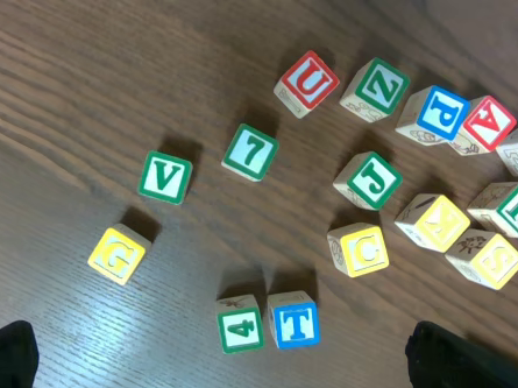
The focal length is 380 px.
Gripper's trailing side when heading for the B-sided cube at [368, 181], camera view: right or left? Answer: left
Were the wrist camera rolled upside down about its lens axis, would the yellow cube at [121, 248] show up to the right or left of the B-sided cube at [368, 181]? Answer: right
With y measured upward from the image's bottom edge, which of the yellow cube at [121, 248] or the B-sided cube at [368, 181] comes first when sorting by y descending? Answer: the B-sided cube
